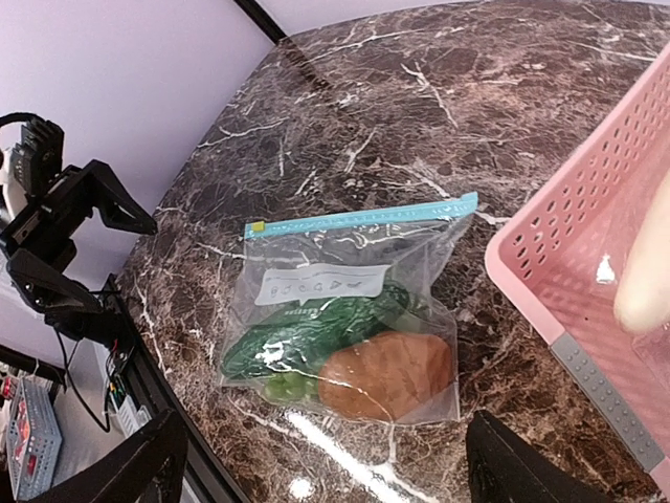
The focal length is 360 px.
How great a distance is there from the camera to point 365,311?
0.719 feet

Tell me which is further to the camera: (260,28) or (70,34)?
(260,28)

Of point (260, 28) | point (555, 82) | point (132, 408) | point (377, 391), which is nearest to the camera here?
point (377, 391)

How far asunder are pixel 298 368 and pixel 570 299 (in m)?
0.194

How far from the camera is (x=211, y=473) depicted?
31.6cm

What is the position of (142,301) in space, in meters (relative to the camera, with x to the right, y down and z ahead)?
(-0.316, 0.085, 0.564)

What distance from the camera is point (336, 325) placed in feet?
0.730

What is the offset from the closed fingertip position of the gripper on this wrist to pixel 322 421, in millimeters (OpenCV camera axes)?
(-2, 91, 187)

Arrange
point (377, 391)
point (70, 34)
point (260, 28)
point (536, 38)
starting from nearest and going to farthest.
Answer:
point (377, 391) → point (536, 38) → point (70, 34) → point (260, 28)

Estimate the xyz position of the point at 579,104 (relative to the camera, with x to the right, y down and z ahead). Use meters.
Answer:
(0.243, -0.141, 0.263)

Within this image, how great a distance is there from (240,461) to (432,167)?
34.7cm

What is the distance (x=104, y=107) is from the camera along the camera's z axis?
24.22 inches

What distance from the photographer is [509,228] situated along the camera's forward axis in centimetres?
17.7

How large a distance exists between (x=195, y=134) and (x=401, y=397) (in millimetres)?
761

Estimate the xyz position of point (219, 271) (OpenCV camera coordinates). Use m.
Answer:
(-0.140, 0.026, 0.462)

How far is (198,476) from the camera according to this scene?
1.062 feet

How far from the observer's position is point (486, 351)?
9.17 inches

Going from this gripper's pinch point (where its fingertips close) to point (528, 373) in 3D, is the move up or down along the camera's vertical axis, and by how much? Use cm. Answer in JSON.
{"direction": "down", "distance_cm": 3.0}

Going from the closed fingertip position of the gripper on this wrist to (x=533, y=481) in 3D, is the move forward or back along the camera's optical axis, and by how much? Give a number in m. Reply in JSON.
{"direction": "back", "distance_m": 0.037}

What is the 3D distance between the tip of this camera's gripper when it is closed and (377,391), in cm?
11.6

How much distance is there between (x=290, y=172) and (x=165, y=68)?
0.481 m

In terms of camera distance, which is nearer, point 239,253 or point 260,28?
point 239,253

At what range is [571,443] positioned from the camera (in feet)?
0.555

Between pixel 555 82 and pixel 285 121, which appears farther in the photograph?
pixel 285 121

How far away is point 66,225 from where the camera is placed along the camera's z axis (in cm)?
25.9

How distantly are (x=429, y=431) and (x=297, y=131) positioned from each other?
1.418ft

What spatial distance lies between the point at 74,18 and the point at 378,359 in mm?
831
